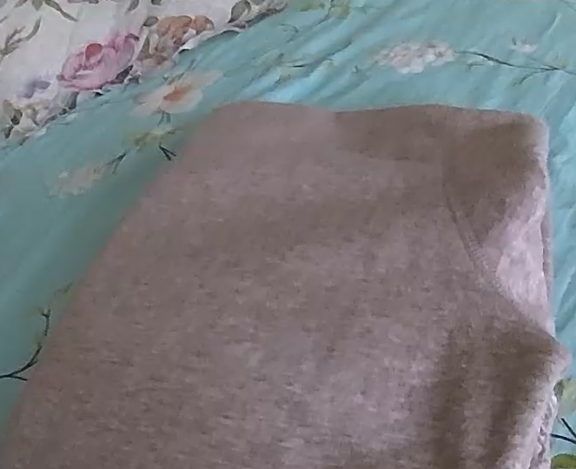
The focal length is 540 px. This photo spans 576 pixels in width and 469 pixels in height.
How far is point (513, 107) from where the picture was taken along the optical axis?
395 millimetres

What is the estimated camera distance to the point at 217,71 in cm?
56.1

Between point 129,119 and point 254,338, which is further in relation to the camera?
point 129,119

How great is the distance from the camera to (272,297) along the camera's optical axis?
218 millimetres

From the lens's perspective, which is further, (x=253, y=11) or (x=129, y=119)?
(x=253, y=11)

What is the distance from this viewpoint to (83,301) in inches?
9.60

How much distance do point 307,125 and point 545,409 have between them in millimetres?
250

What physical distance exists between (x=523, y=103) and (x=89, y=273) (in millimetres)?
344

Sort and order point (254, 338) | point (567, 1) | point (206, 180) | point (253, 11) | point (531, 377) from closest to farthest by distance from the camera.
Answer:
1. point (531, 377)
2. point (254, 338)
3. point (206, 180)
4. point (567, 1)
5. point (253, 11)

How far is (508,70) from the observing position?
43.2cm

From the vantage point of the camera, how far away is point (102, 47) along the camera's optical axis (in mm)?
607

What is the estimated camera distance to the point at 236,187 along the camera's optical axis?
28.2cm

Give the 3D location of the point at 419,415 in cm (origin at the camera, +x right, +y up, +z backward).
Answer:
(4.6, -6.0, -17.3)

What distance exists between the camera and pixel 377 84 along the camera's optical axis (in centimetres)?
45.8

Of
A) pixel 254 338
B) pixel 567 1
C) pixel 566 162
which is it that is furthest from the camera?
pixel 567 1

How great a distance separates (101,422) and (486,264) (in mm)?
168

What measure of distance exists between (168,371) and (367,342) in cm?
7.9

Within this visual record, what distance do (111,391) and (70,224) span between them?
22.1cm

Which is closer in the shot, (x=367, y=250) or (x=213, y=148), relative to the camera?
(x=367, y=250)

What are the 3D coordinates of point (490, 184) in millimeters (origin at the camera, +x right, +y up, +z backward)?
(93, 26, -235)

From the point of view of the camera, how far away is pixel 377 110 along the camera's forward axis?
1.157 ft

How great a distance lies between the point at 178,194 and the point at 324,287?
11.2cm

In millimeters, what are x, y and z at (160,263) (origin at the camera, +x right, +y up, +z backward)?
(-60, -13, -248)
